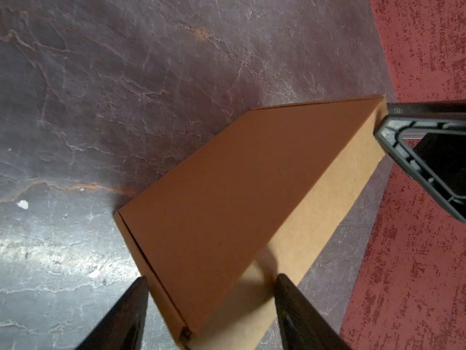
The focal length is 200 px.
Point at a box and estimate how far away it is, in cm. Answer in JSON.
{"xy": [239, 218], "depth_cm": 11.0}
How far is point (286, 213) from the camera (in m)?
0.10
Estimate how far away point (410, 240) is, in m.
0.59
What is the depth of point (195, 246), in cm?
10.7
